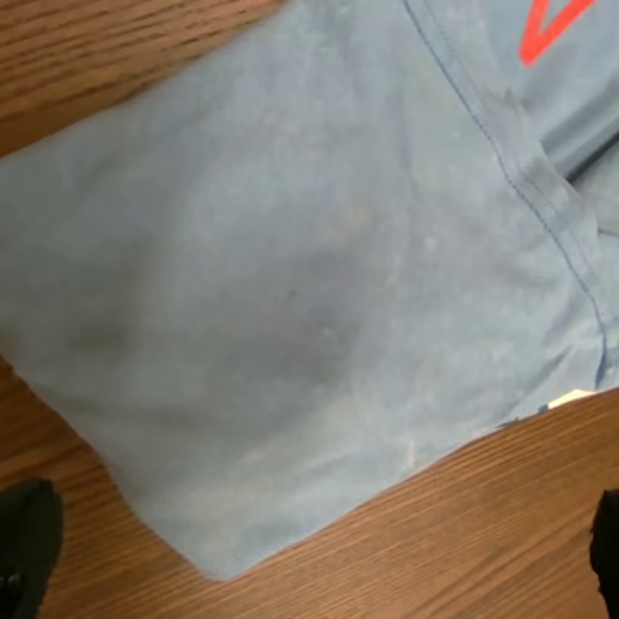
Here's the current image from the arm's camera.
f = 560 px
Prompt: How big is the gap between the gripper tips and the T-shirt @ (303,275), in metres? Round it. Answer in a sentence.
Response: From the fingertips, the distance to the T-shirt @ (303,275) comes to 0.15 metres.

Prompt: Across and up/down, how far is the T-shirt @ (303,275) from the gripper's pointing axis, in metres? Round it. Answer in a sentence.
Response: The in-plane displacement from the gripper axis to the T-shirt @ (303,275) amounts to 0.01 metres left and 0.02 metres down.

